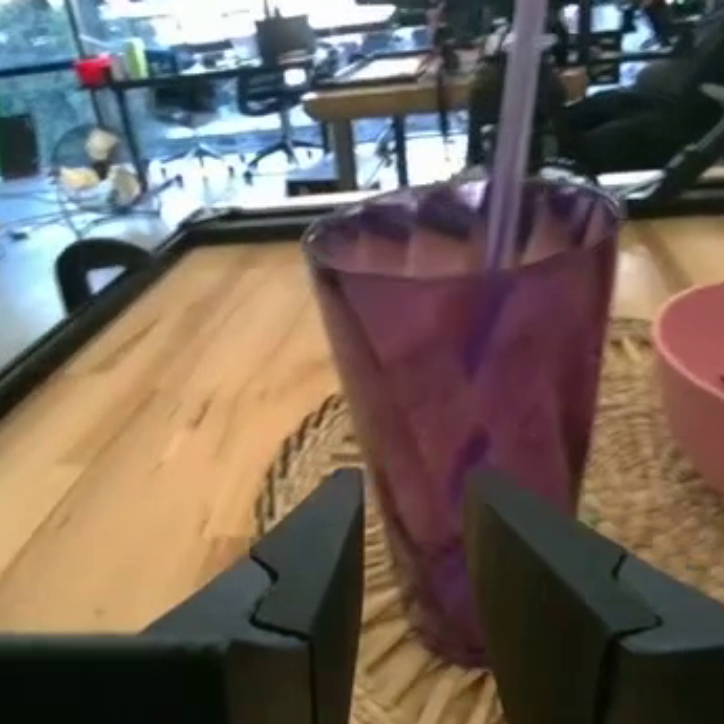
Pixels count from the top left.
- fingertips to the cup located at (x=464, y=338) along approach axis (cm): 7
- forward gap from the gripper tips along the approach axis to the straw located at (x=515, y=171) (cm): 13
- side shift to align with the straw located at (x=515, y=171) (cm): right by 4
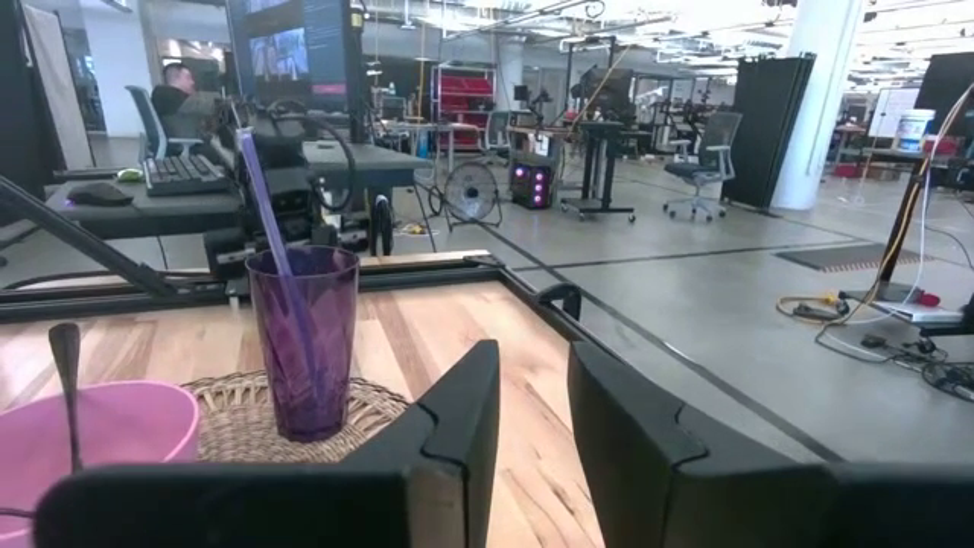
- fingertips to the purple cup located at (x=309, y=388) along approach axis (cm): 25
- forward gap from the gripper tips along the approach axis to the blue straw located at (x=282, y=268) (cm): 25
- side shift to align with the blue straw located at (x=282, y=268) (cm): left by 17
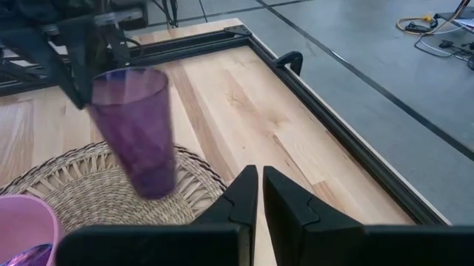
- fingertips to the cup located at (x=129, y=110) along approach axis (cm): 12
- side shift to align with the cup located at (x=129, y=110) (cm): left by 11
